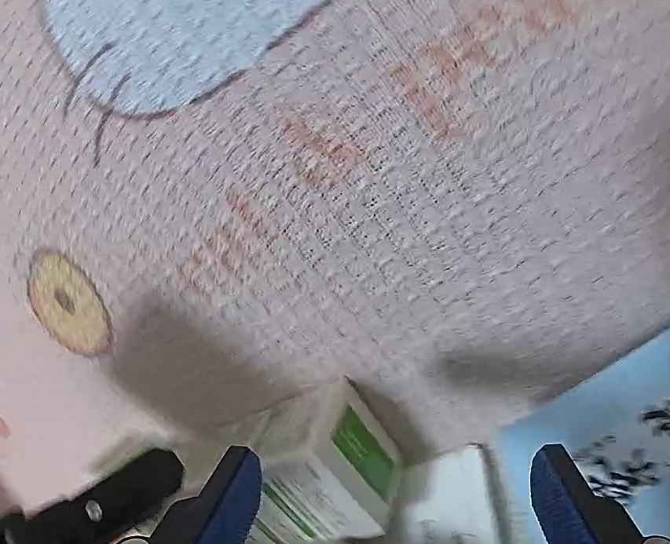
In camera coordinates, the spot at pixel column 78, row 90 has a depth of 18.0 centimeters.
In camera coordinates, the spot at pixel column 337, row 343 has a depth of 19.6 centimeters.
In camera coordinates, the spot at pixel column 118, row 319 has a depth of 23.1 centimeters.
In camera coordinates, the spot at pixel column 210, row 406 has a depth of 23.4 centimeters.
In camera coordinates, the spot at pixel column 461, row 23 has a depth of 13.7 centimeters.
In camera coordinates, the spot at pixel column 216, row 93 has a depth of 16.7 centimeters.
